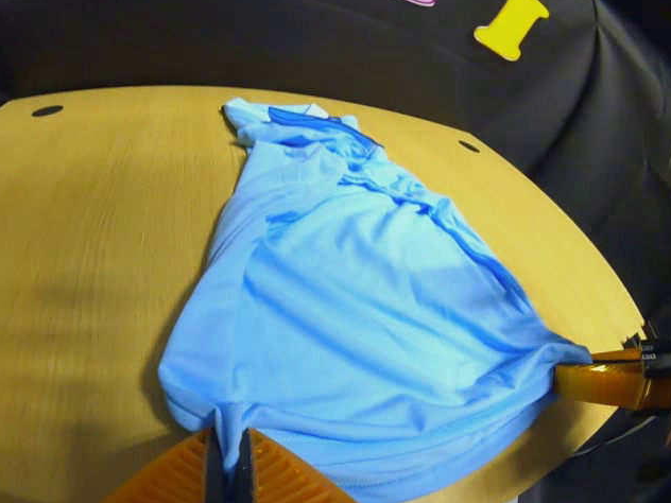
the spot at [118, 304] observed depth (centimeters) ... 16.1
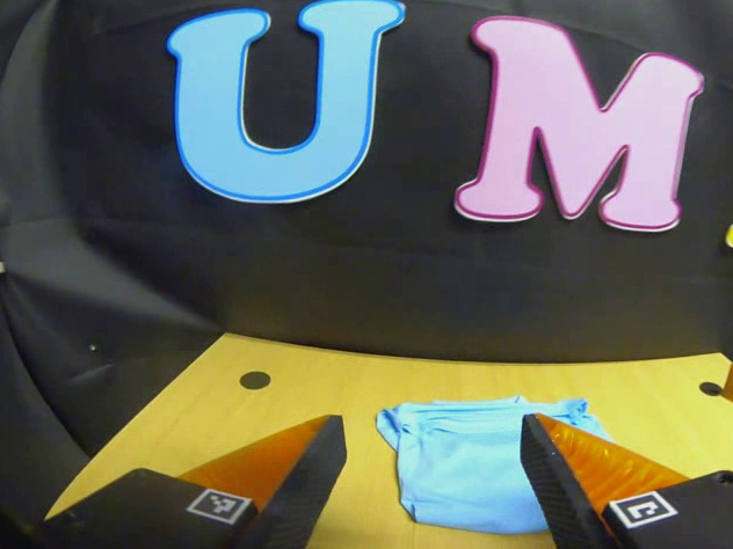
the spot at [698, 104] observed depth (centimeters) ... 30.4
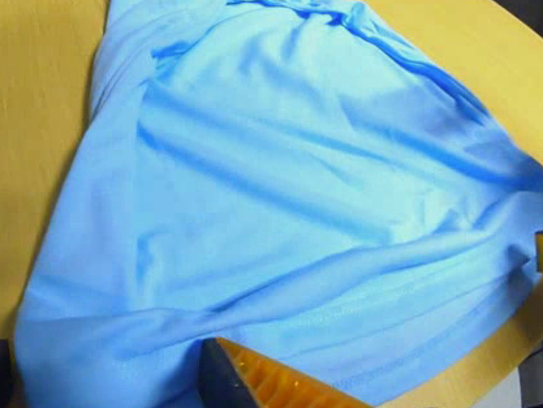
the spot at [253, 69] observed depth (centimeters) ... 24.6
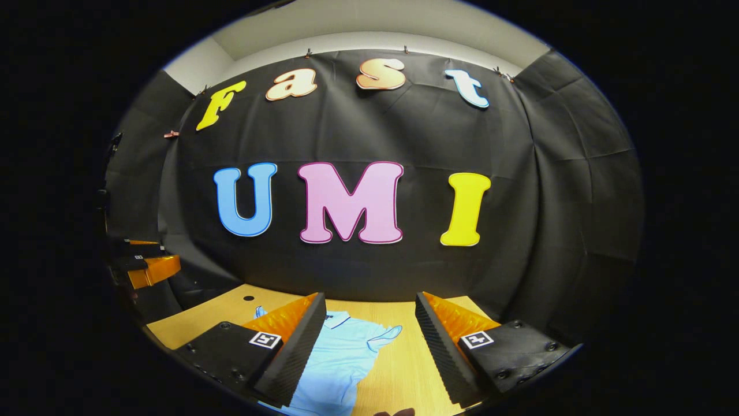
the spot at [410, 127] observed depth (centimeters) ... 56.5
